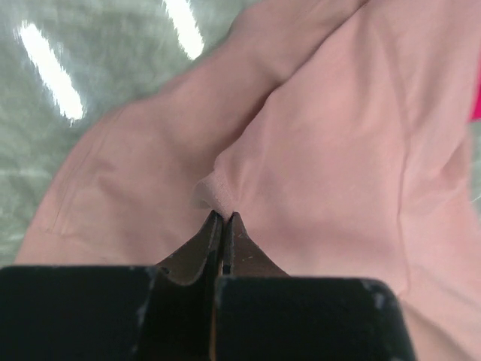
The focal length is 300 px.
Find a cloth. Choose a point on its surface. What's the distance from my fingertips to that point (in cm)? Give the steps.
Where the fingertips would meet: pixel (227, 217), depth ≈ 14.9 cm
Cloth: pixel (319, 125), depth ≈ 20.5 cm
Forward = object depth - fingertip depth = 20.5 - 14.9 = 5.6 cm
Right of the fingertips ≈ 6.2 cm
Down from the fingertips ≈ -5.7 cm
Total distance = √(forward² + right² + down²) = √(5.6² + 6.2² + (-5.7)²) = 10.1 cm
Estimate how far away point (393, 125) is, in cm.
21.7
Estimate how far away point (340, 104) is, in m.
0.204
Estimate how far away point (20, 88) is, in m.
0.164
